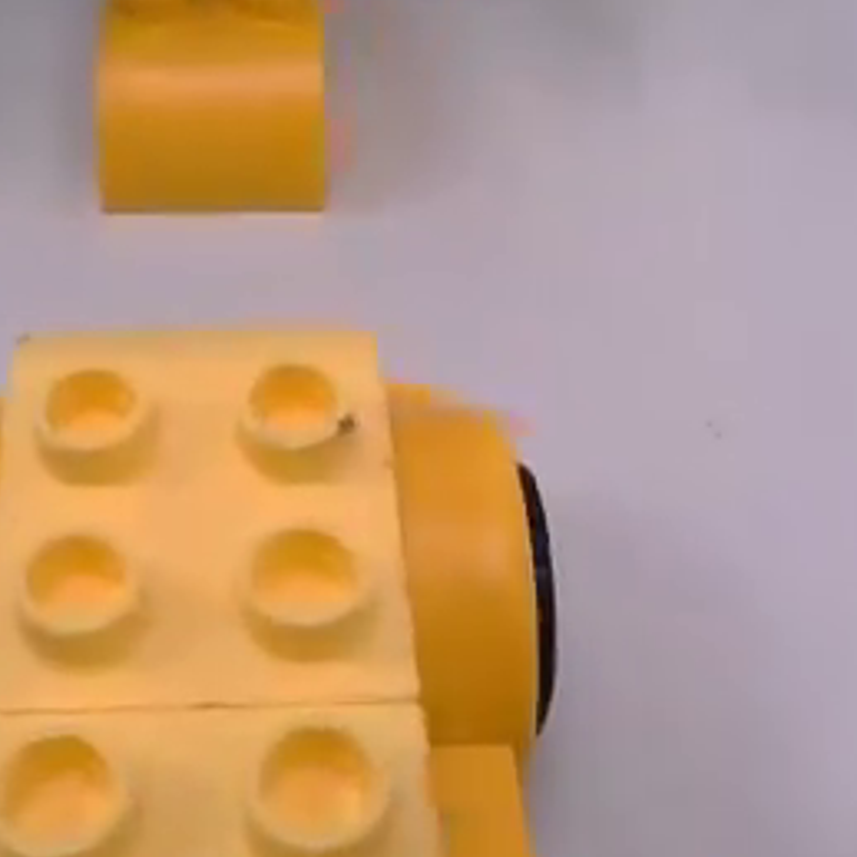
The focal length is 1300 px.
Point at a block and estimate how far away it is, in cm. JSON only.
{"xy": [213, 90], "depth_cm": 17.5}
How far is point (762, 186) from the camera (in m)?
0.185
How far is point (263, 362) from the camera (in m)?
0.108
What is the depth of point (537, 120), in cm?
19.7
